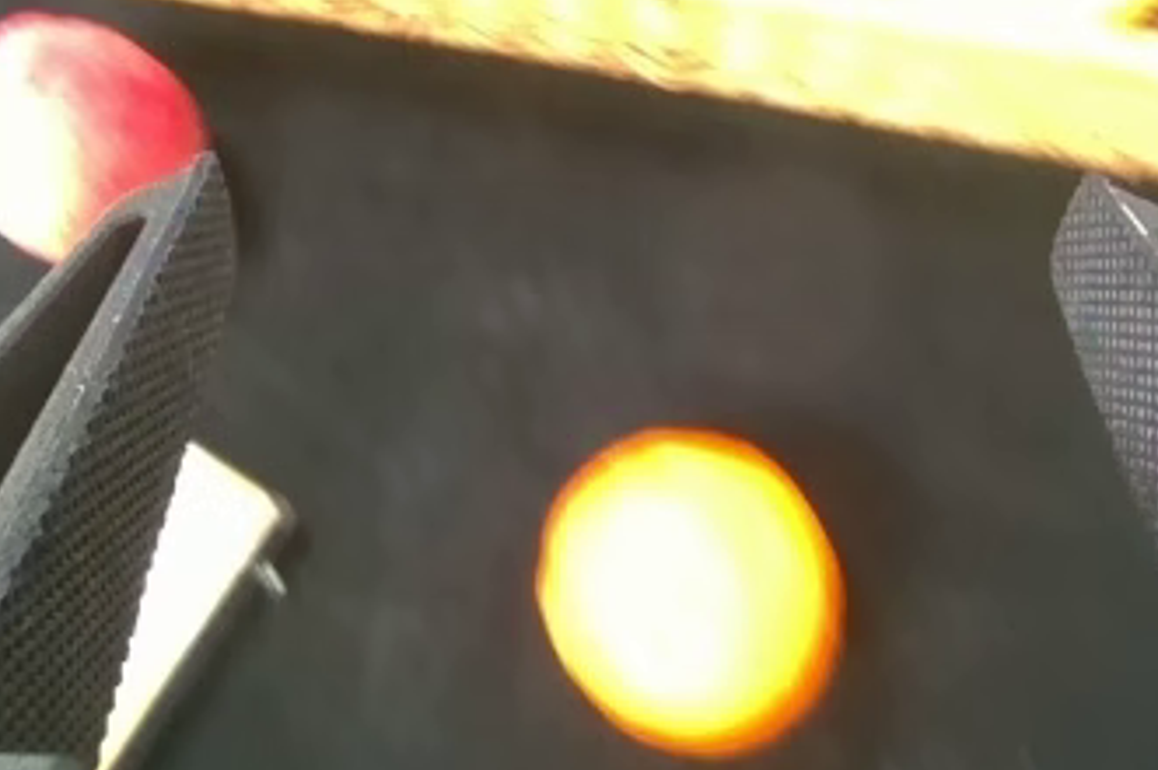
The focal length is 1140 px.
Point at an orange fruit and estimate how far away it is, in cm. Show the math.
Location: (687, 579)
Endpoints: (560, 658), (820, 528)
Span in the image = sqrt((820 - 560)**2 + (658 - 528)**2) = 291 px
True span ~ 6.8 cm
Distance = focal length * true span / span in the image = 1140 * 6.8 / 291 = 26.6 cm
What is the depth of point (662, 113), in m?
0.365
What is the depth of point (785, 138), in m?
0.358
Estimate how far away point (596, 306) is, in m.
0.345
